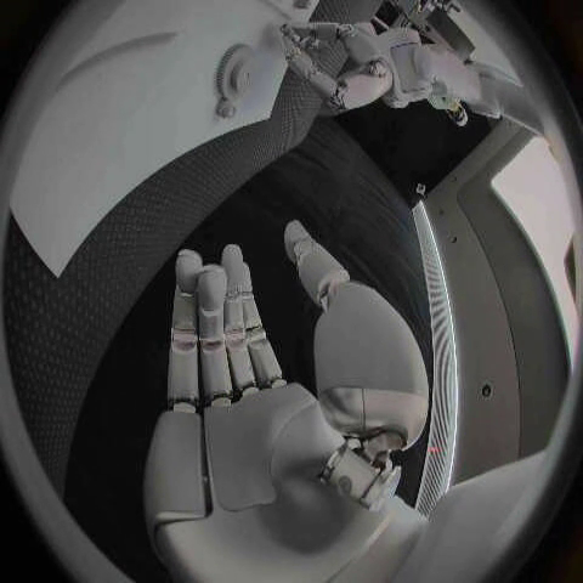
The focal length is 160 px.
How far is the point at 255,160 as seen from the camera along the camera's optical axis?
36.2 cm

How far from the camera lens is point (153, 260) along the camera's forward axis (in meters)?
0.207

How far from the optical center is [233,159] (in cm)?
27.1

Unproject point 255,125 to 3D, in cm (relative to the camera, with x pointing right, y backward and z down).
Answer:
(-6.3, -25.7, -26.3)

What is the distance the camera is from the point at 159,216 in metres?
0.176

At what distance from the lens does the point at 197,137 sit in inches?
6.01

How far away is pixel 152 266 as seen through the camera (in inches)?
8.26

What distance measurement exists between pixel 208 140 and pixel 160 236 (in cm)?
13.3

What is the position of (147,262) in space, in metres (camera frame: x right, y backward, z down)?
(-0.216, -0.194, -0.034)

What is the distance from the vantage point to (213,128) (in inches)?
6.49

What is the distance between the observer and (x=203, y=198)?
0.257m

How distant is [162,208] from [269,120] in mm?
275

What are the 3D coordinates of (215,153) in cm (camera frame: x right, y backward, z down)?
(-11.6, -21.2, -17.7)

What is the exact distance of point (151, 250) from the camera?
19.1 centimetres

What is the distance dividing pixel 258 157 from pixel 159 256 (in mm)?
304
